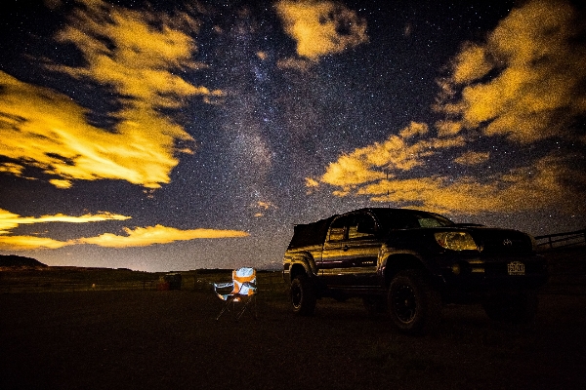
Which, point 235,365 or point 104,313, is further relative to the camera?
point 104,313

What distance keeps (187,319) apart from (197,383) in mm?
4998

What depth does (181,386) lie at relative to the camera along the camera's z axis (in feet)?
11.7

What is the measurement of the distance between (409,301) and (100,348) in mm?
4434

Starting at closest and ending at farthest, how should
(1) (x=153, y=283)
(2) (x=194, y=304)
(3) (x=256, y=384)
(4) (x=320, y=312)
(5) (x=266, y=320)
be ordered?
(3) (x=256, y=384), (5) (x=266, y=320), (4) (x=320, y=312), (2) (x=194, y=304), (1) (x=153, y=283)

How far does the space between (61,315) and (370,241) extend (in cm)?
813

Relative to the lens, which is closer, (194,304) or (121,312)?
(121,312)

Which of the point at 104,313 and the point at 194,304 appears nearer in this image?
the point at 104,313

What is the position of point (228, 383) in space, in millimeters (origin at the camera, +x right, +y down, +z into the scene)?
(-596, 1733, 3617)

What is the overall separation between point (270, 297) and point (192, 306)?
14.8 feet

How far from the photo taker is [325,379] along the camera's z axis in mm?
3648

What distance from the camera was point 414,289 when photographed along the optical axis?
5691 millimetres

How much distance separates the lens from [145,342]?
5715mm

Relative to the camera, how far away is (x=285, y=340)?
568 centimetres

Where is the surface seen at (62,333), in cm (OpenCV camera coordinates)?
(-392, 237, 671)

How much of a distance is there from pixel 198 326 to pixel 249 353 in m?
2.75

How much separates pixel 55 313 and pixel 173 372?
8326mm

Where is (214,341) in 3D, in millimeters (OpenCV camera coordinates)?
(-1131, 2115, 5676)

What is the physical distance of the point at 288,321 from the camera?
26.0ft

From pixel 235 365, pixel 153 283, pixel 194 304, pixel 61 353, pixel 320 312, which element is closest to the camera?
pixel 235 365

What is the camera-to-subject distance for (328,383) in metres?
3.53

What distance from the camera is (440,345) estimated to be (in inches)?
200

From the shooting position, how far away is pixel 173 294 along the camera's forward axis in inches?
718
